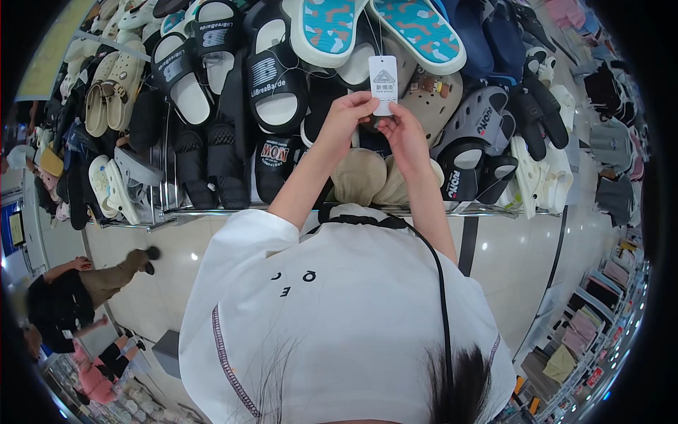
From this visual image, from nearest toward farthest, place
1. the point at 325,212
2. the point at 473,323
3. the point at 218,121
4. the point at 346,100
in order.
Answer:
the point at 473,323
the point at 346,100
the point at 325,212
the point at 218,121

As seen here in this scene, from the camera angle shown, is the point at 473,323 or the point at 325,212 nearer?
the point at 473,323

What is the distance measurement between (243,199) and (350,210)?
33.6 centimetres

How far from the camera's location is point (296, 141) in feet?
1.529

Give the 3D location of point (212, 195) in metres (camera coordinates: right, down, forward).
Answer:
(-0.339, -0.053, 0.586)

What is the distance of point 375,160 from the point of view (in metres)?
0.364

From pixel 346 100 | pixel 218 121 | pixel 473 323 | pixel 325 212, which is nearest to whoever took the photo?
pixel 473 323

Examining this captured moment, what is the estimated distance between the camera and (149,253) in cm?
139.3

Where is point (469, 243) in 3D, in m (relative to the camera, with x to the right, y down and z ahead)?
(1.055, 0.222, 1.333)

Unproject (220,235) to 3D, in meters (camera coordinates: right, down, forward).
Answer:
(-0.151, 0.032, 0.284)

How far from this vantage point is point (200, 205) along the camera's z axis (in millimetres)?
598

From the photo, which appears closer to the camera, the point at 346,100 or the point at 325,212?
the point at 346,100

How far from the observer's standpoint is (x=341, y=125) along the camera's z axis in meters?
0.278

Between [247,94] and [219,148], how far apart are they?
19.5 centimetres

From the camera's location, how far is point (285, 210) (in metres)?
0.325

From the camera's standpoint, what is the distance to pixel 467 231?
1.339m

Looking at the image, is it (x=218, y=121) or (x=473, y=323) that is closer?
(x=473, y=323)

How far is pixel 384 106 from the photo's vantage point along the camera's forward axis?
0.287 meters

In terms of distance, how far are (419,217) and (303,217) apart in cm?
18.4

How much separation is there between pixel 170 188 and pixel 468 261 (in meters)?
1.819

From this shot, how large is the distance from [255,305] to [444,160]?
1.612ft

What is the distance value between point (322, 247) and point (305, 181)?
0.101 m

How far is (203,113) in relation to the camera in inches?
17.76
